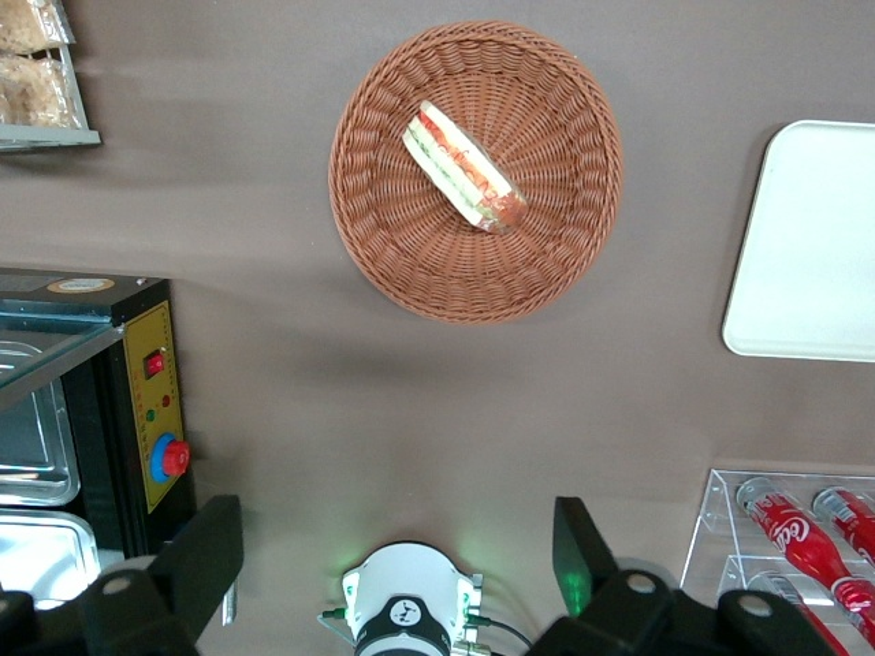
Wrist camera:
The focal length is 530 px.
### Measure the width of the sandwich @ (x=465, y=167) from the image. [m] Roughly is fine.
0.05 meters

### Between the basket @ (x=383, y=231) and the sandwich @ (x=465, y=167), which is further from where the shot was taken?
the basket

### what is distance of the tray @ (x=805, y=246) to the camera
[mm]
602 millimeters

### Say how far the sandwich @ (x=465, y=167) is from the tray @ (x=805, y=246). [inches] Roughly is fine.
16 inches

